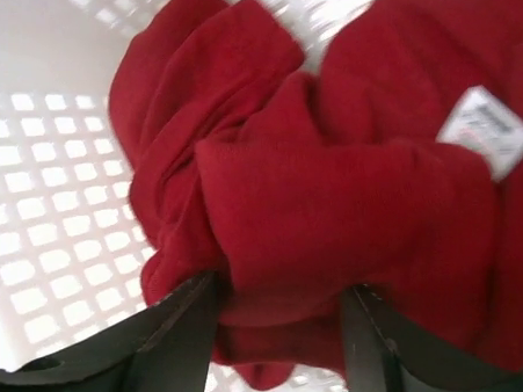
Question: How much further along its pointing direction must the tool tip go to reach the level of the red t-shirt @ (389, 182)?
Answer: Approximately 12 millimeters.

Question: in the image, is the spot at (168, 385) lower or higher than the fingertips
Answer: In the image, the spot at (168, 385) appears lower than the fingertips.

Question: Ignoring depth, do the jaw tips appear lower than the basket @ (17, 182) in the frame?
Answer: Yes.

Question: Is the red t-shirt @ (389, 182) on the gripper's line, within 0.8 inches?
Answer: no

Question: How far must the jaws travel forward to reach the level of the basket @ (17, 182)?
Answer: Something like 48 millimeters.

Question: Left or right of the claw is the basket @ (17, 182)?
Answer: Should be left.

